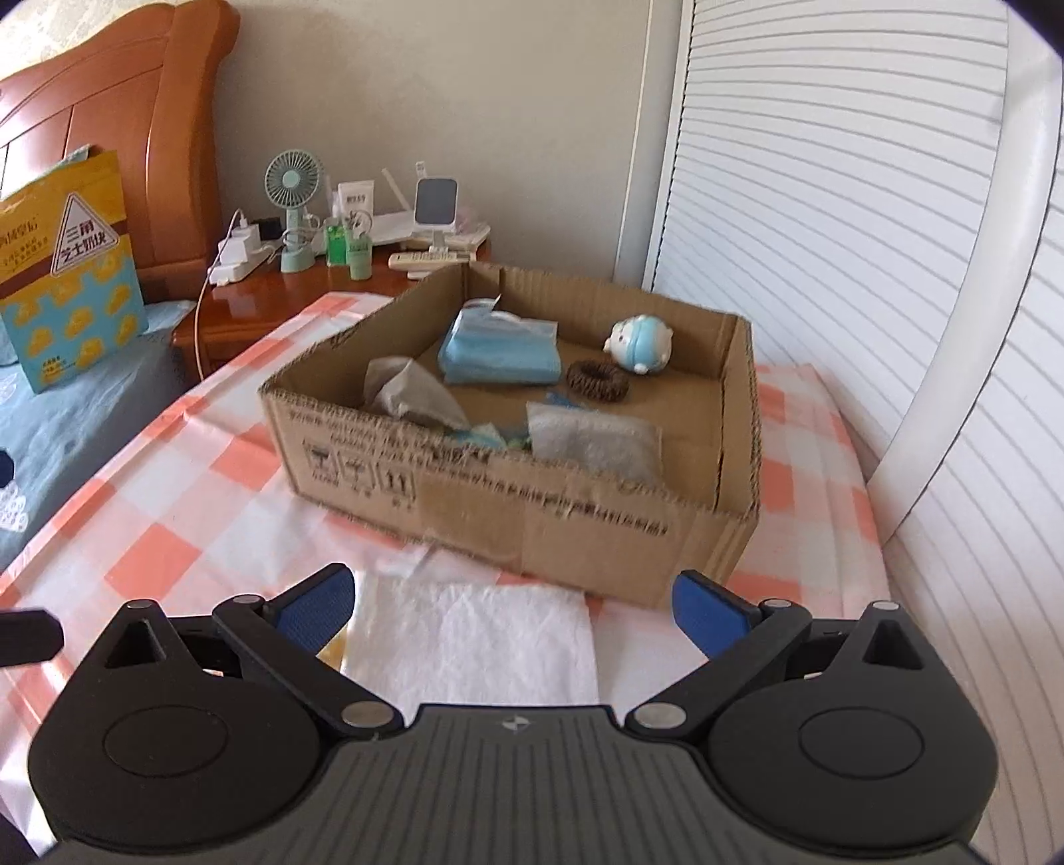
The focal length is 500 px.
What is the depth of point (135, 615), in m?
0.07
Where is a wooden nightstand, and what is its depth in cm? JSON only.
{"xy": [238, 313], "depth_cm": 62.1}
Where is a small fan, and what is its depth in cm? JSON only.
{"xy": [293, 175], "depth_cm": 65.9}
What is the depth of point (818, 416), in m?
0.38
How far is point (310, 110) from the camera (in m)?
0.72
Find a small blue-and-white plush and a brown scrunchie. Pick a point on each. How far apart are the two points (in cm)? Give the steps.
Small blue-and-white plush: at (640, 343), depth ≈ 36.1 cm
Brown scrunchie: at (596, 380), depth ≈ 34.7 cm
Offset in the image plane ≈ 4.8 cm
Depth offset = 36.1 - 34.7 = 1.4 cm
Straight-line distance = √(offset in the image plane² + depth offset²) = √(4.8² + 1.4²) = 5.0 cm
